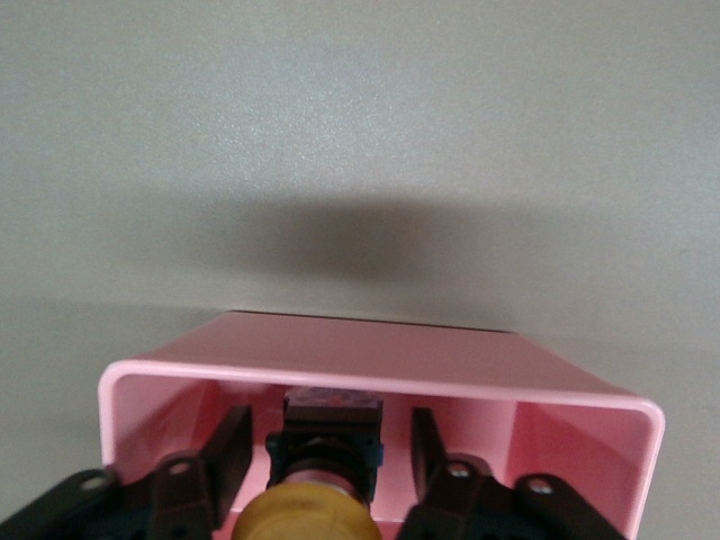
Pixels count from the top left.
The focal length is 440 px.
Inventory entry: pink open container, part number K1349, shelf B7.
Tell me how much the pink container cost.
The photo doesn't show what the pink container cost, so I can't tell.
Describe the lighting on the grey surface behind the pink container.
The light is soft and fairly dim, with a faint sheen on the grey surface and a dark, blurry shadow above the container.
Estimate the distance from the camera to the spot at (316, 511). A rough figure will do.
Along the camera's viewing axis, the spot at (316, 511) is 101 mm out.
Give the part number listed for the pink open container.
K1349
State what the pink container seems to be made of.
It seems to be made of smooth, hard plastic.
